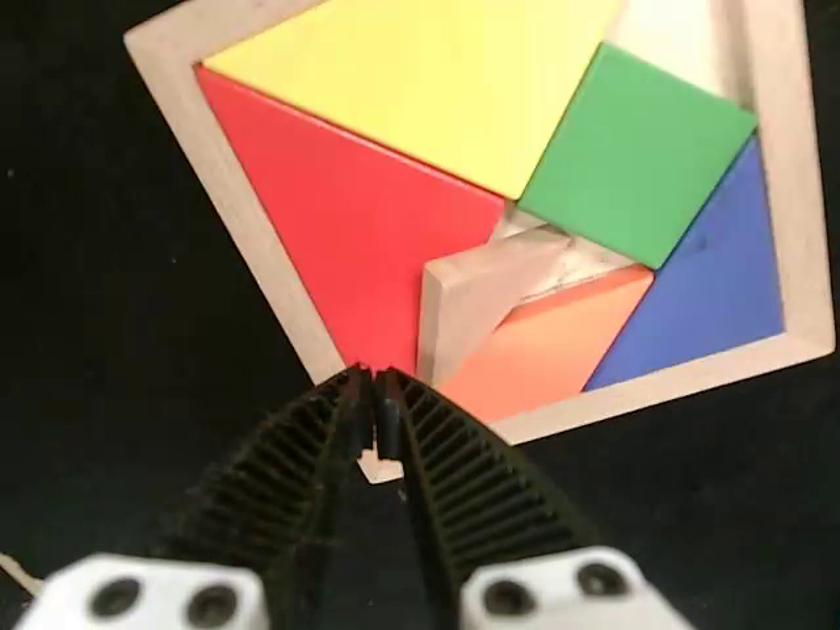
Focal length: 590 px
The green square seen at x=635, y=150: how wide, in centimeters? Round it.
4 cm

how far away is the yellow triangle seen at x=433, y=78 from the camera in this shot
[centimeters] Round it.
12 cm

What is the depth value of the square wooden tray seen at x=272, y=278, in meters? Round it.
0.14 m

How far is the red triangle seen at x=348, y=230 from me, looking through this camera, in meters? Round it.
0.13 m

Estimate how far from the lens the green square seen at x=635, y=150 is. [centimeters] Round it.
12 cm

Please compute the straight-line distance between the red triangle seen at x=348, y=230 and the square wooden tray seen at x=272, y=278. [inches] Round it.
1 in

